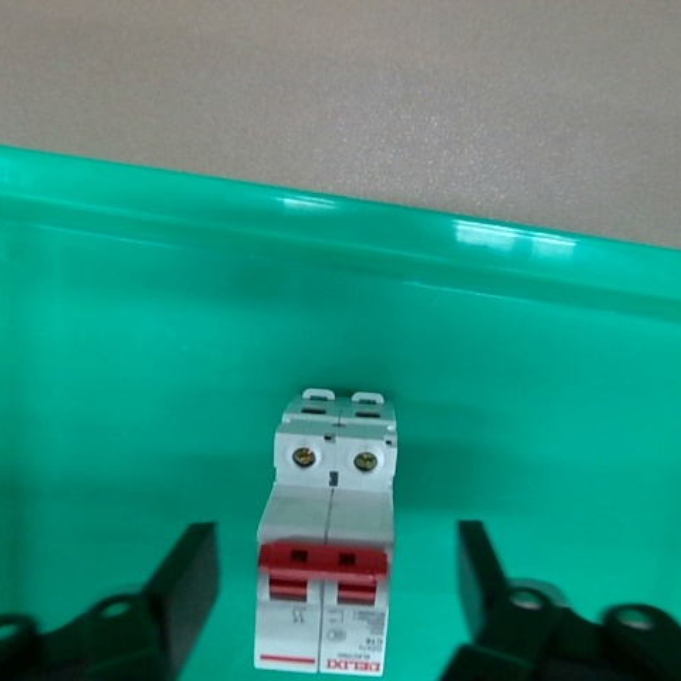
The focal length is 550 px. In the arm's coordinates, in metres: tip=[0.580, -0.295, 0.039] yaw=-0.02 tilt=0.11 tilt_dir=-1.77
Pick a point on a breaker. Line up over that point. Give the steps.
Breaker: at (327, 528)
Spot straight below the gripper: (336, 542)
Offset right in the image ≈ -0.001 m
Offset up in the image ≈ 0.015 m
Image right, in the arm's axes = (cos(yaw), sin(yaw)) = (cos(-0.02), sin(-0.02)) = (1.000, -0.020)
Image up, in the arm's axes = (-sin(yaw), cos(yaw)) = (0.020, 1.000)
Move = offset right · image right + offset up · image up = -0.001 · (1.000, -0.020) + 0.015 · (0.020, 1.000) = (-0.001, 0.015) m
New position = tip + move = (0.580, -0.295) + (-0.001, 0.015) = (0.579, -0.280) m
Length of the move = √((-0.001)² + 0.015²) = 0.015 m
Lined up before the move (within 0.02 m)? 0.015 < 0.02, so yes
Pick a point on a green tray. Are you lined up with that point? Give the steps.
Green tray: at (610, 400)
Spot straight below the gripper: (336, 542)
Offset right in the image ≈ 0.098 m
Offset up in the image ≈ 0.029 m
Image right, in the arm's axes = (cos(yaw), sin(yaw)) = (cos(-0.02), sin(-0.02)) = (1.000, -0.020)
Image up, in the arm's axes = (-sin(yaw), cos(yaw)) = (0.020, 1.000)
Move = offset right · image right + offset up · image up = 0.098 · (1.000, -0.020) + 0.029 · (0.020, 1.000) = (0.099, 0.027) m
New position = tip + move = (0.580, -0.295) + (0.099, 0.027) = (0.679, -0.268) m
Length of the move = √(0.099² + 0.027²) = 0.103 m
Lined up (within 0.02 m)? 0.103 ≥ 0.02, so no
